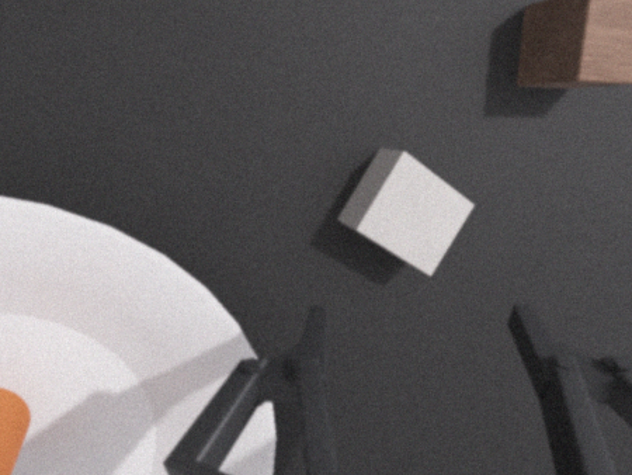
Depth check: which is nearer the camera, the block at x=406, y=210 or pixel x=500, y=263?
the block at x=406, y=210
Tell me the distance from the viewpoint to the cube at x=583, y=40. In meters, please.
0.169 meters
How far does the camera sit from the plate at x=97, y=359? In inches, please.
6.5 inches
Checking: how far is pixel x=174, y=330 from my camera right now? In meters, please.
0.159 meters
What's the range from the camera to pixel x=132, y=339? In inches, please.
6.4 inches
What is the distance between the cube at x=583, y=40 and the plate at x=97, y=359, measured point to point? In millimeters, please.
214 millimeters
